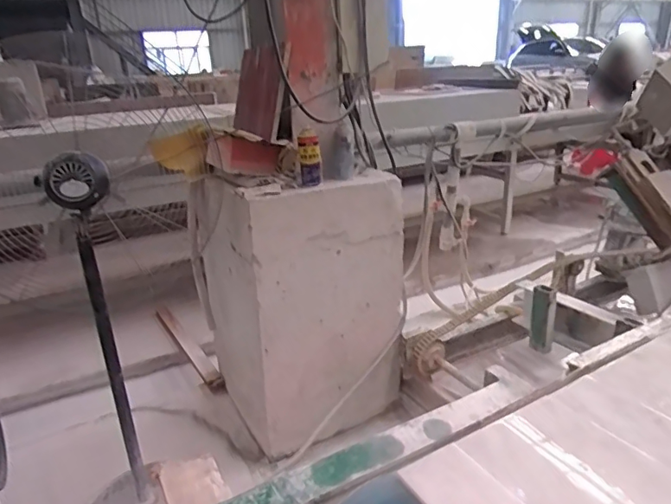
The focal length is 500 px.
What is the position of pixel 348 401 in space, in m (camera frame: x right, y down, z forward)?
(0.049, 0.548, 1.829)

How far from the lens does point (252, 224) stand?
144.1 cm

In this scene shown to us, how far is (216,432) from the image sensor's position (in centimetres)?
191.5

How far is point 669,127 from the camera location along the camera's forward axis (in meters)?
1.37

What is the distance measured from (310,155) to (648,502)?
3.772ft

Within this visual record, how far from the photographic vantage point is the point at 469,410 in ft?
2.78

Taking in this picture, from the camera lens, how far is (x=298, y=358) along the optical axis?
158.4 cm

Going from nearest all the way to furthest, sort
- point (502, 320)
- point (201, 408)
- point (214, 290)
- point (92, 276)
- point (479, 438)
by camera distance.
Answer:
point (479, 438) → point (92, 276) → point (214, 290) → point (201, 408) → point (502, 320)

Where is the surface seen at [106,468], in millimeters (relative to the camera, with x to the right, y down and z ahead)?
(-887, 837, 1931)

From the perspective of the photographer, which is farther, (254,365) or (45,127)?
(45,127)

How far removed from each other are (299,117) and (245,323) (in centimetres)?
74.5

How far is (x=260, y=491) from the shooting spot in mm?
695

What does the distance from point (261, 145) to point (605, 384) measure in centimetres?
113.6

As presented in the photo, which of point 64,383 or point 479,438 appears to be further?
point 64,383

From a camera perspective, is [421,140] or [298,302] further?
[421,140]

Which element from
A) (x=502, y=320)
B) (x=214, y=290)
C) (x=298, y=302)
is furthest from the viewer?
(x=502, y=320)

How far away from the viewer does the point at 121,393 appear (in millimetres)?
1413

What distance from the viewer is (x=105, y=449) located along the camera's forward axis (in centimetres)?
193.2

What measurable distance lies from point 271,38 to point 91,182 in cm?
69.4

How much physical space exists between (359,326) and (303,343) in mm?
203

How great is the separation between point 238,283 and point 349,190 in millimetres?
487

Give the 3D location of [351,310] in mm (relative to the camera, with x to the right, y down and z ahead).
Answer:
(53, 192, 1638)

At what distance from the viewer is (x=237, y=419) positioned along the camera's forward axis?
1.91 meters
